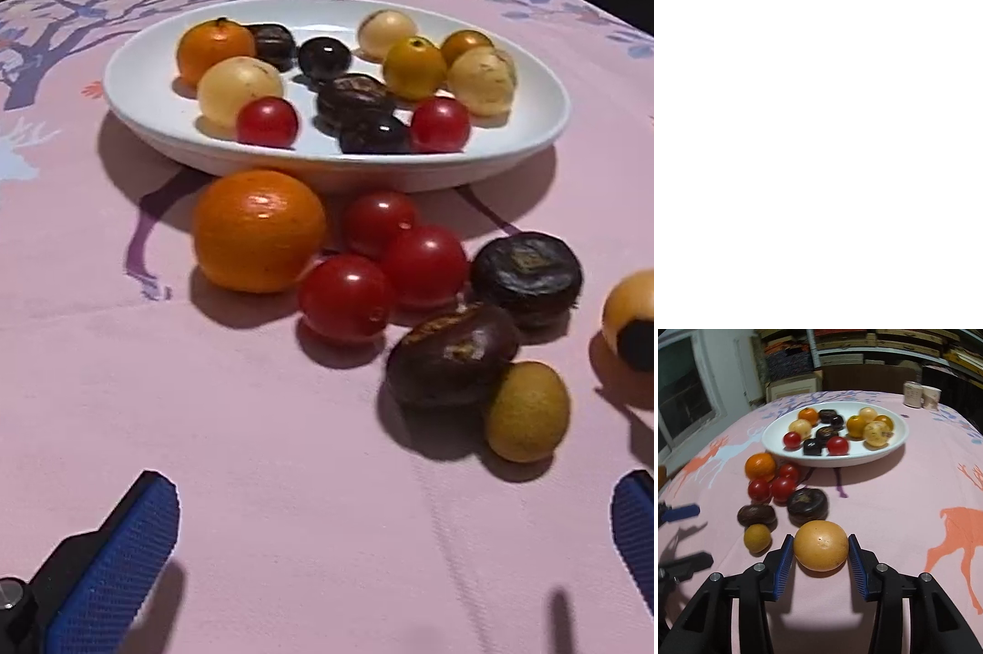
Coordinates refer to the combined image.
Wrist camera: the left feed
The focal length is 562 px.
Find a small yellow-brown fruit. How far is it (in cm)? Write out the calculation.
Position in the image: (527, 411)
Endpoints: (507, 461), (552, 369)
Apparent size = √((552 − 507)² + (461 − 369)²) = 102 px
Physical size ≈ 2.9 cm
Distance = focal length × physical size ÷ apparent size = 562 × 2.9 ÷ 102 = 16.0 cm
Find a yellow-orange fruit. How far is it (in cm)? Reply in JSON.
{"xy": [653, 305], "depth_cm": 17.4}
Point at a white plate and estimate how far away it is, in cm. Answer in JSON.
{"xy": [148, 91], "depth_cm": 27.1}
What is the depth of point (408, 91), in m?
0.296
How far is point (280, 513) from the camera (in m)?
0.143
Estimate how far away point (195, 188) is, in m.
0.237
